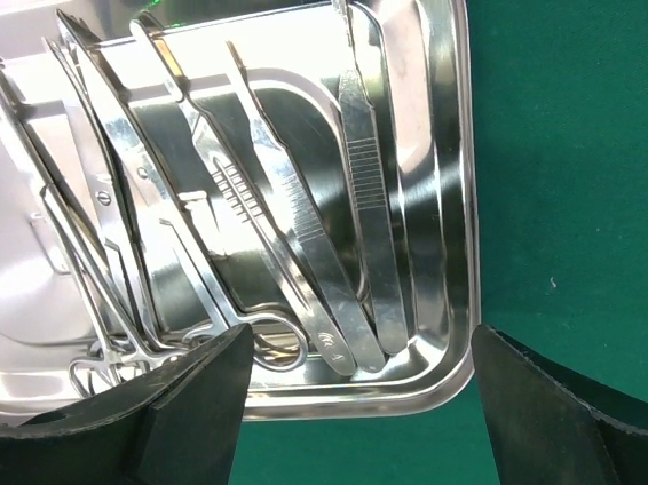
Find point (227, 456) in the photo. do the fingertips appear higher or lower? higher
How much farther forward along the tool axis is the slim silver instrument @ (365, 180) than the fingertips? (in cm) 3.6
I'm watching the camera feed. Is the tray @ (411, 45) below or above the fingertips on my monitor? above
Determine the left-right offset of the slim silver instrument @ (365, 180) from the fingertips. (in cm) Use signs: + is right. +0.1
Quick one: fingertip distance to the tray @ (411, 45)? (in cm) 8.9
